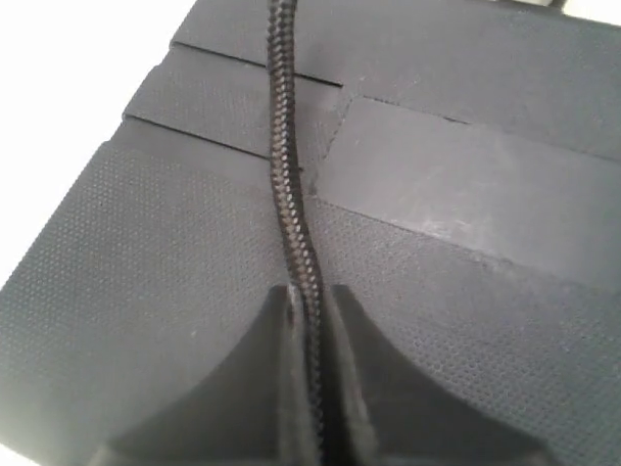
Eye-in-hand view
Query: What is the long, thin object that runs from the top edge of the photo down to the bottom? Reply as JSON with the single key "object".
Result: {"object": "braided cord"}
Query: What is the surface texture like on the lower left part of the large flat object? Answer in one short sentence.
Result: It is covered in a fine pattern of tiny raised dots.
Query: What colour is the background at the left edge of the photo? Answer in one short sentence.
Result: The background there is white.
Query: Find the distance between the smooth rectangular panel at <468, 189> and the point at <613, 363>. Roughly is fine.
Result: Straight line: 6 centimetres.
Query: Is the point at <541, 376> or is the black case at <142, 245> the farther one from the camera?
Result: It's the black case at <142, 245>.
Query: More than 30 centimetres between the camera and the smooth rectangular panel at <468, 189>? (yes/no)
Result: No
